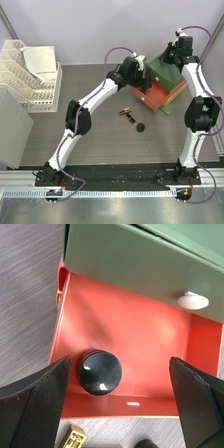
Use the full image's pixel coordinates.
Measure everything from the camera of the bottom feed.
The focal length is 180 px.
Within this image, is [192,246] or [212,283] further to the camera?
[212,283]

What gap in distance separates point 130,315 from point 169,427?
0.760ft

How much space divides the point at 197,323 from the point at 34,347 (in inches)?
9.01

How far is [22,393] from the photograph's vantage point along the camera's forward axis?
81mm

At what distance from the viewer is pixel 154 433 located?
31.5 centimetres

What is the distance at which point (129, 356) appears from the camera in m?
0.23

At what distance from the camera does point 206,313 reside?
0.16 metres

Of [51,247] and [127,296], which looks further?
[51,247]

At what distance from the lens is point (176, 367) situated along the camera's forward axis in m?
0.13

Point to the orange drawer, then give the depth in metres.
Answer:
[130,331], 0.231 metres

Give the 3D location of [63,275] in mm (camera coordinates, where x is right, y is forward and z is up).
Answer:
(-43, 167, 54)

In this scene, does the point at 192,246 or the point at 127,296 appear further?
the point at 127,296

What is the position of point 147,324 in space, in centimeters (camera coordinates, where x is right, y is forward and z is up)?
(4.6, 23.8, 1.5)

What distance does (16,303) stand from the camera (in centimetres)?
25.8

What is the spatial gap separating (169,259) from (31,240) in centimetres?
24.3

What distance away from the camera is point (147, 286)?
13.6cm

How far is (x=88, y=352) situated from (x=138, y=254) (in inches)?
5.08

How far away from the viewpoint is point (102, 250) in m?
0.10
